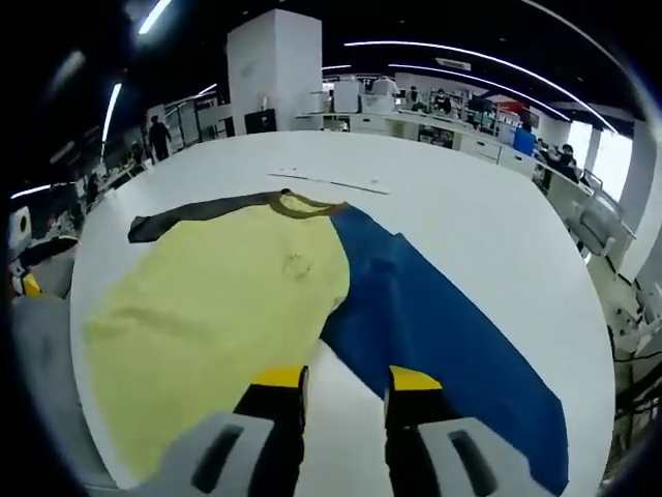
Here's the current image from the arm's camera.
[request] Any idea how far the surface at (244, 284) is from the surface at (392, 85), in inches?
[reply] 180.7 in
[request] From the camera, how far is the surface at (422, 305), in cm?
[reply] 18.7 cm
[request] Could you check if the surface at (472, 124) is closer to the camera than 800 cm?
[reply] yes
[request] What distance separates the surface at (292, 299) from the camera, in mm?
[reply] 195 mm
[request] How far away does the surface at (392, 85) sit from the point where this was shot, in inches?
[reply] 119.0 in
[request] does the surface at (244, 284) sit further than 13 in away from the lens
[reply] no
